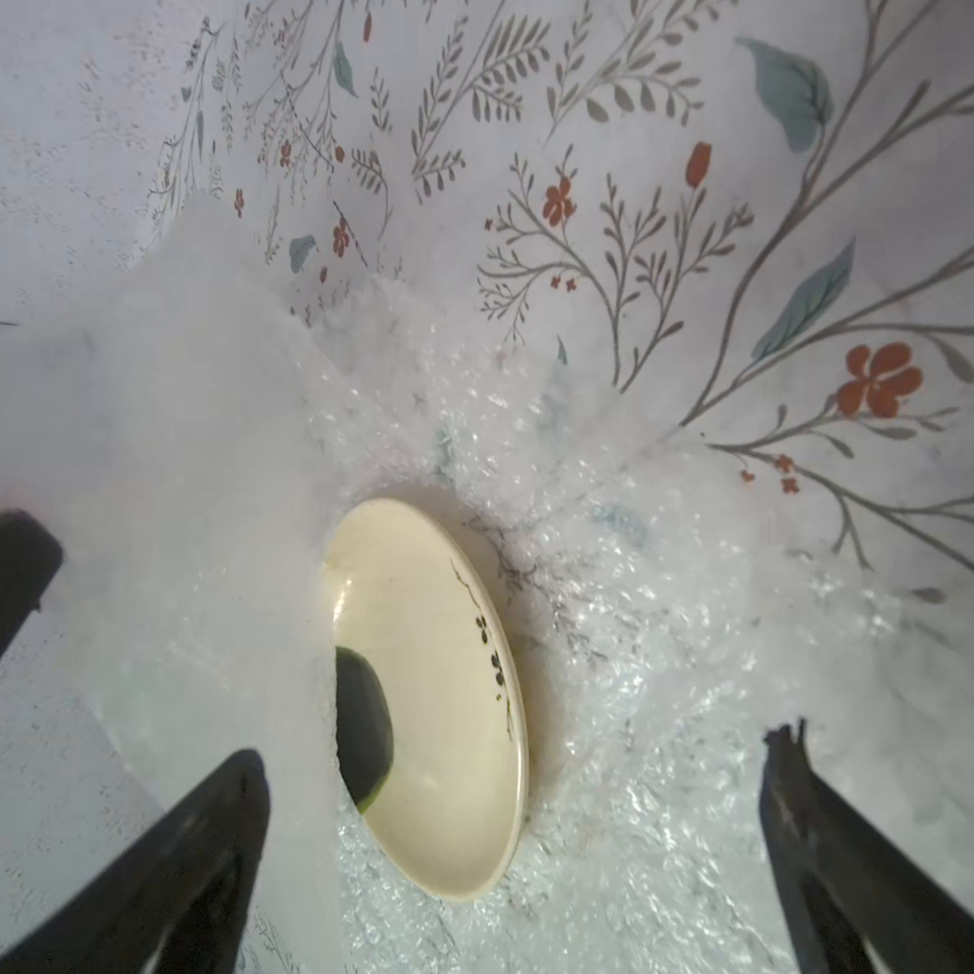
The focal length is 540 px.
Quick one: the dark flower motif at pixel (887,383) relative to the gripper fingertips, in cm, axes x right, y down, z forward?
8.0, -7.0, 2.2
